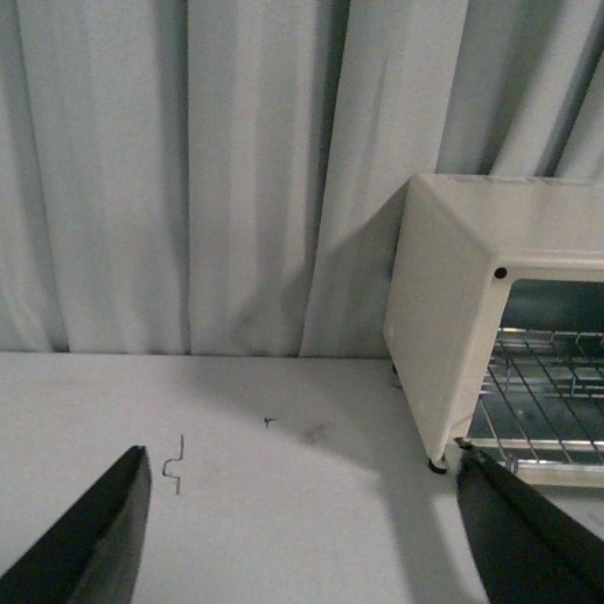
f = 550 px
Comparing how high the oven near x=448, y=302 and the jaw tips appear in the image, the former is higher.
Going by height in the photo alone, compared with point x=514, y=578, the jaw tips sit higher.
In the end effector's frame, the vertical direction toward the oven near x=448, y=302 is down.
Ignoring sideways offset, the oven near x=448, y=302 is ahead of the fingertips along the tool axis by 0.28 m.
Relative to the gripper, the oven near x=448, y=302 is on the right.
